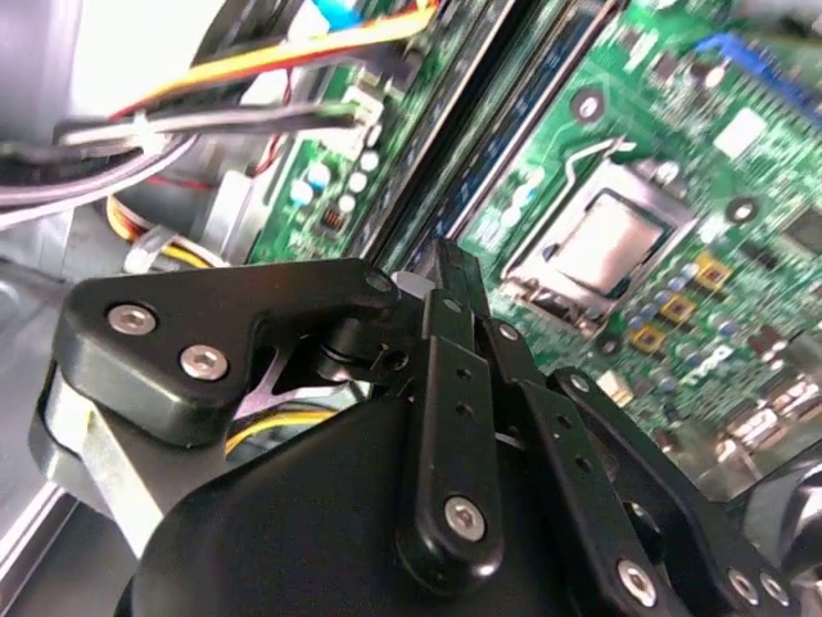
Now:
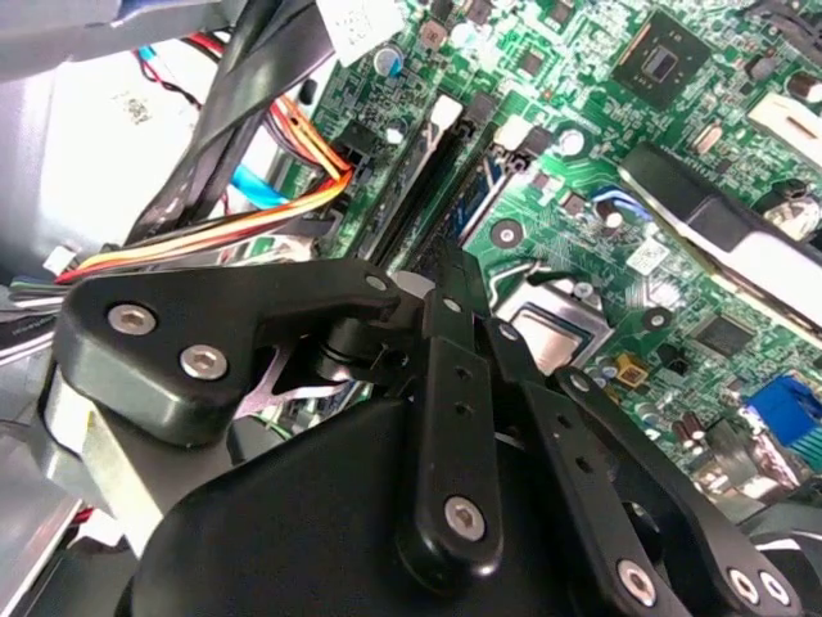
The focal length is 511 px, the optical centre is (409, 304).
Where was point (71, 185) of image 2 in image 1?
[108, 62]
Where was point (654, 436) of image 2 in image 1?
[724, 354]
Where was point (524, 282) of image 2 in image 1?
[604, 162]
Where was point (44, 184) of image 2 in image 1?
[79, 61]
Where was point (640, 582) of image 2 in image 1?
on the gripper
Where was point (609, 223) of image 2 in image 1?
[708, 81]
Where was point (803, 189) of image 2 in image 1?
out of view
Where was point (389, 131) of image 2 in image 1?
out of view
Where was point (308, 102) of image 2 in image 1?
out of view
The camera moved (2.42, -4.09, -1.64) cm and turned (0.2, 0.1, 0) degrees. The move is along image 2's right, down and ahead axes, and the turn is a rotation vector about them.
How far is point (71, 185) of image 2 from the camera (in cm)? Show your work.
In image 1: (108, 62)
Lens distortion: small
Without the rotation = (108, 62) rotated by (-0.2, -0.1, 0) degrees = (107, 64)
Disparity in y = 64 - 185 = -121 px
Pixels from centre = 64 - 304 = -240 px
Depth = (focal length · move down - pixels from centre · move ahead) / disparity = (511 · (-4.09) - (-240) · (-1.64)) / (-121) = (-2089.99 - 393.6) / (-121) = -2483.59 / (-121) = 20.5 cm
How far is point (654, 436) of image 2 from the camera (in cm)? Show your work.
In image 1: (724, 354)
Lens distortion: small
Without the rotation = (724, 354) rotated by (-0.2, -0.1, 0) degrees = (723, 356)
Disparity in y = 356 - 436 = -80 px
Pixels from centre = 356 - 304 = 52 px
Depth = (focal length · move down - pixels from centre · move ahead) / disparity = (511 · (-4.09) - 52 · (-1.64)) / (-80) = (-2089.99 - (-85.28)) / (-80) = -2004.71 / (-80) = 25.1 cm
